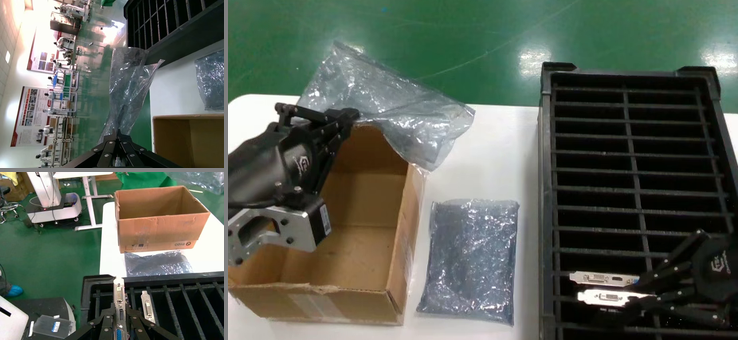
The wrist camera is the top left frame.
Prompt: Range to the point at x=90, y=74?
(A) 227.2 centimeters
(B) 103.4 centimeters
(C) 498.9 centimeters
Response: (C)

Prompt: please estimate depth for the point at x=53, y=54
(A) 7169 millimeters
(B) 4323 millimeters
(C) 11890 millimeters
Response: (A)

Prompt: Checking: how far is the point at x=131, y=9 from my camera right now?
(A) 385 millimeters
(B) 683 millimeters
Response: (B)

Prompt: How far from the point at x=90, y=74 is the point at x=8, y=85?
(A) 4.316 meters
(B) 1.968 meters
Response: (A)

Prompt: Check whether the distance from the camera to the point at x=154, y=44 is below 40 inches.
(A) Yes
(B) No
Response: (A)

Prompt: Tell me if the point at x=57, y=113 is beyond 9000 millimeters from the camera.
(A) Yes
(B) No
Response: (B)

